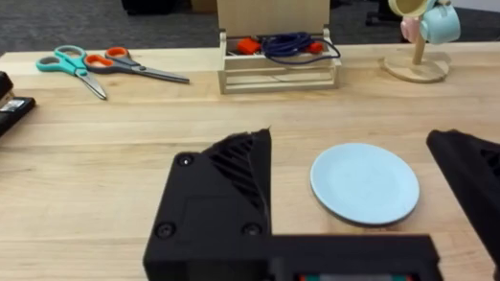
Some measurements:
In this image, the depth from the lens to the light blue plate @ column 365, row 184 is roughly 378 mm.
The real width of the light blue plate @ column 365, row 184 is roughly 116 mm.
